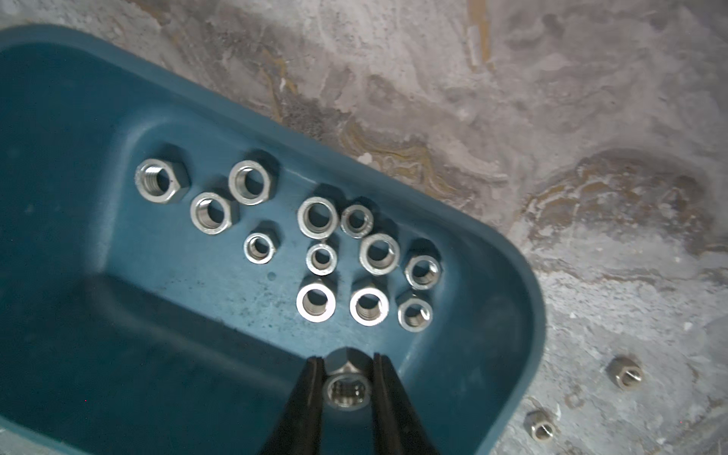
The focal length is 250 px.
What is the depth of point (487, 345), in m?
0.14
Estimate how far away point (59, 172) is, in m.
0.12
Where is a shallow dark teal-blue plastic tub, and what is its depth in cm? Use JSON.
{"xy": [157, 340], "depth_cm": 15.4}
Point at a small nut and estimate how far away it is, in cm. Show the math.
Position in the image: (246, 166)
Edge pixels: (228, 182), (273, 182)
Apparent span = 273 − 228 = 45 px
Real span ≈ 2.5 cm
Distance from the camera = focal length × real span / apparent span = 250 × 2.5 / 45 = 13.9 cm
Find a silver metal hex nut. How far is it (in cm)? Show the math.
Position in the image: (413, 307)
Edge pixels: (415, 294), (415, 331)
Apparent span = 331 − 294 = 37 px
Real span ≈ 2.4 cm
Distance from the camera = focal length × real span / apparent span = 250 × 2.4 / 37 = 16.2 cm
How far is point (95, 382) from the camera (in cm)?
12.3
